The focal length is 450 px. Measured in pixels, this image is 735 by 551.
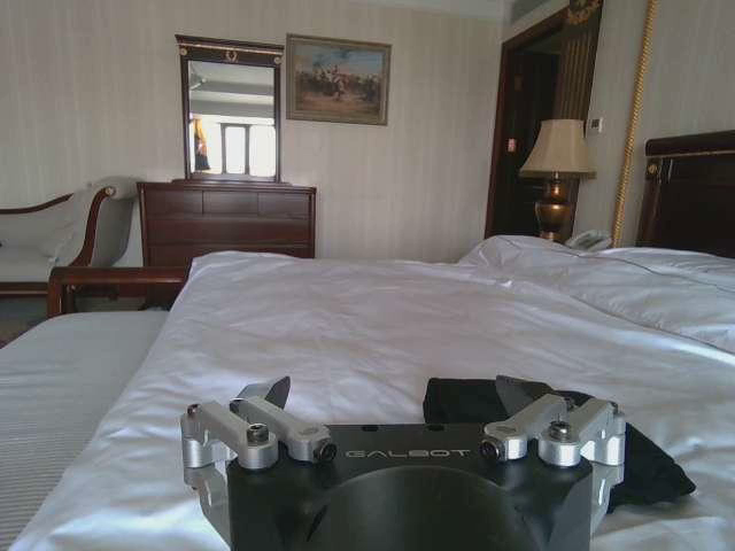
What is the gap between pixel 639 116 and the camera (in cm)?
236.5

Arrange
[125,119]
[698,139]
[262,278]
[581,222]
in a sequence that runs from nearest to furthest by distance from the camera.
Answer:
[262,278] → [698,139] → [581,222] → [125,119]

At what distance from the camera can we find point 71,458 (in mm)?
758

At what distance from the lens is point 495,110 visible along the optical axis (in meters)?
3.817

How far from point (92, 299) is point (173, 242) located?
80.4 cm

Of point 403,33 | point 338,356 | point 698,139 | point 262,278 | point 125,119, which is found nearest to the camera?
point 338,356

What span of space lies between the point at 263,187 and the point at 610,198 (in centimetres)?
214.8

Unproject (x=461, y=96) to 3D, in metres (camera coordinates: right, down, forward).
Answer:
(0.751, -1.524, 3.727)

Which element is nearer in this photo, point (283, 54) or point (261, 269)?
point (261, 269)

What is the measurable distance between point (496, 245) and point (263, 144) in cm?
222.4

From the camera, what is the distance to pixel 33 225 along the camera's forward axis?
9.961 feet

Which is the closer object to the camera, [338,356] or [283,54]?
[338,356]

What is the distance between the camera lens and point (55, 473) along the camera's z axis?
0.722 metres

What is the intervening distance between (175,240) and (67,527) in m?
2.847

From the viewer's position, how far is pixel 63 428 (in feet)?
2.756

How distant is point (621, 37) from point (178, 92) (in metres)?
2.853

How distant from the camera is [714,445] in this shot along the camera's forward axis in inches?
22.43

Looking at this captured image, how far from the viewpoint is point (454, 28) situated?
3602 mm

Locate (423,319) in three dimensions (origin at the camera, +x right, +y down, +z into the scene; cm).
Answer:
(11.9, 8.4, 101.4)

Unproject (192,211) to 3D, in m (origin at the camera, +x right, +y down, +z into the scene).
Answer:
(-1.171, -0.463, 2.987)

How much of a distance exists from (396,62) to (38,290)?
2917 mm

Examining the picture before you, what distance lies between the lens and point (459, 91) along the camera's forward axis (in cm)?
371.6

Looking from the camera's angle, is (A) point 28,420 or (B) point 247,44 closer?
(A) point 28,420
